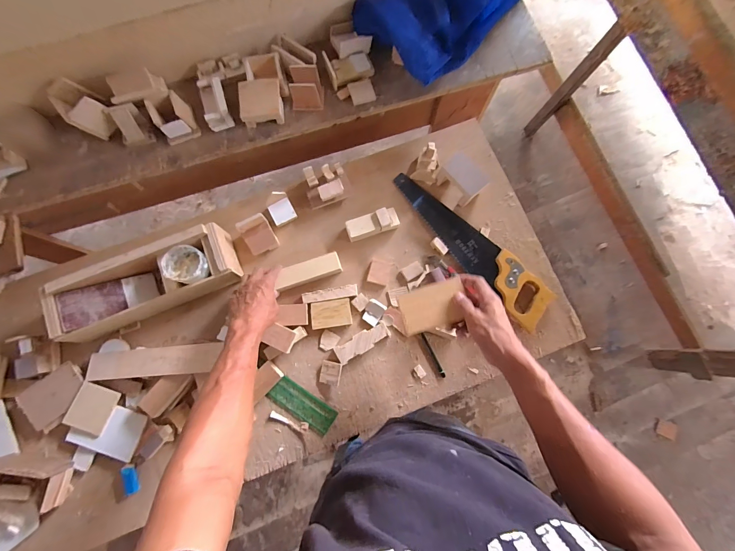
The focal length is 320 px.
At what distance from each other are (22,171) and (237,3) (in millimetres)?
555

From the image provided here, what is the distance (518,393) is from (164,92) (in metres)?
0.829

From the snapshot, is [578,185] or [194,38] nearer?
[194,38]

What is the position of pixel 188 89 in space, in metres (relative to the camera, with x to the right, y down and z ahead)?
(-0.412, -0.428, 0.742)

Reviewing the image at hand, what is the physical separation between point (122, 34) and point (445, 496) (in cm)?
90.2

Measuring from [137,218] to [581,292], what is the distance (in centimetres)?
198.1

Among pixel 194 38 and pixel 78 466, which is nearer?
pixel 78 466

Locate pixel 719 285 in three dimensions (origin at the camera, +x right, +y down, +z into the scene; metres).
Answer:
(1.577, 0.044, 1.439)

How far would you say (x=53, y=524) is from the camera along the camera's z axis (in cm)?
54.4

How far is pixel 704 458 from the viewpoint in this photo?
1.257 meters

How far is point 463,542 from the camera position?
255mm

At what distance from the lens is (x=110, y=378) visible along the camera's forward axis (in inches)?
23.48

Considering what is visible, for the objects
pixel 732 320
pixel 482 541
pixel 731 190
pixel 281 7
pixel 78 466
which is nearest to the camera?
pixel 482 541

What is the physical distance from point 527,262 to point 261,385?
1.918ft

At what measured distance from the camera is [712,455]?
1.257 m

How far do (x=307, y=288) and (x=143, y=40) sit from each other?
57.9cm

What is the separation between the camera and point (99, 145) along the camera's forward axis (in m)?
0.684

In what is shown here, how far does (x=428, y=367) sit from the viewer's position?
0.621m

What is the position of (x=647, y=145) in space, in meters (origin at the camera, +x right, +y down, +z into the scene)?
(1.358, -0.633, 1.563)

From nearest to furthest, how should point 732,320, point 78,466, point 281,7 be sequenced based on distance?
point 78,466
point 281,7
point 732,320

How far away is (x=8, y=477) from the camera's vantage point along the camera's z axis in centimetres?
53.2

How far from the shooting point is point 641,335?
4.528 ft

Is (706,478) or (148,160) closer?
(148,160)
